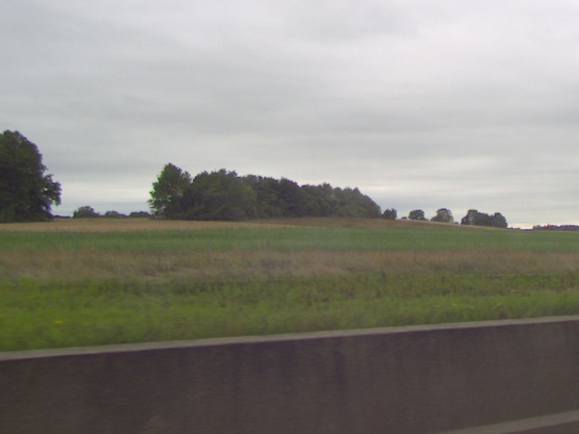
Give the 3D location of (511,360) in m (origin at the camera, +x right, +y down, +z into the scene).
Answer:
(1.46, 0.91, 4.52)

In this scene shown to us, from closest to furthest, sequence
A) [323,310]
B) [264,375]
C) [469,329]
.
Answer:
[264,375]
[469,329]
[323,310]

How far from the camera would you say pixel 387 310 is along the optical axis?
4.89 metres

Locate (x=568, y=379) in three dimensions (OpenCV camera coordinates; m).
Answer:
(1.91, 1.07, 4.66)

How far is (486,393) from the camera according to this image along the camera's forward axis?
444 cm

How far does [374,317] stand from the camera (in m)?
4.42

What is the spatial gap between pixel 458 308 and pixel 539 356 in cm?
63

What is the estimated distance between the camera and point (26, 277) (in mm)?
5994

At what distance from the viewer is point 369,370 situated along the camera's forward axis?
4037 millimetres

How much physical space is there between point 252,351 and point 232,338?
0.22m

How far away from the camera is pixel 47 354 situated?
346cm

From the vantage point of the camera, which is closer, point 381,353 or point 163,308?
point 381,353

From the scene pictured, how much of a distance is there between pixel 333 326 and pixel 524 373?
4.41ft

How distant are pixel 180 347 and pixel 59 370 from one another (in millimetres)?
587

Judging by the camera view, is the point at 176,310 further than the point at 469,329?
Yes

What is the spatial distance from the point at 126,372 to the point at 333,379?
1173mm

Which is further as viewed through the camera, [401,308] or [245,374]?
[401,308]

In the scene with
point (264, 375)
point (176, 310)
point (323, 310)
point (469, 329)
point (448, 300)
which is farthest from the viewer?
point (448, 300)

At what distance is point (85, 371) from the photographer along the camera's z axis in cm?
337

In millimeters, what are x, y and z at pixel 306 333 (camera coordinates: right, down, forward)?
(101, 645, 4060)

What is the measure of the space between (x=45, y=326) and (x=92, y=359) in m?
0.66

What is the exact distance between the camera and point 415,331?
14.1ft

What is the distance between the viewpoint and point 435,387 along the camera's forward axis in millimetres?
4182
